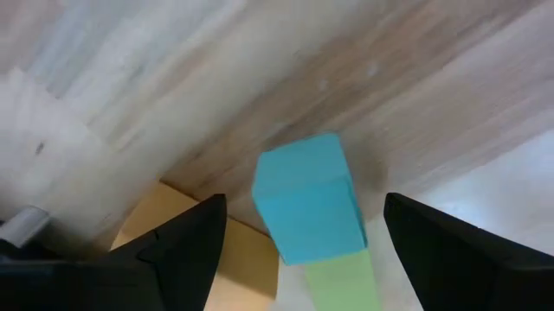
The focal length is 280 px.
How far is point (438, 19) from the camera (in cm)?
8.4
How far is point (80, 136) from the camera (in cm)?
10.6
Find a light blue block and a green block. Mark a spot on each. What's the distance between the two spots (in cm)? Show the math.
Light blue block: pixel (303, 190), depth ≈ 8.3 cm
Green block: pixel (341, 279), depth ≈ 14.0 cm
Gap in the image plane ≈ 5.7 cm
Depth gap = 14.0 - 8.3 = 5.7 cm
Total distance = √(gap in the image plane² + depth gap²) = √(5.7² + 5.7²) = 8.1 cm
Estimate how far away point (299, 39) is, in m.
0.09
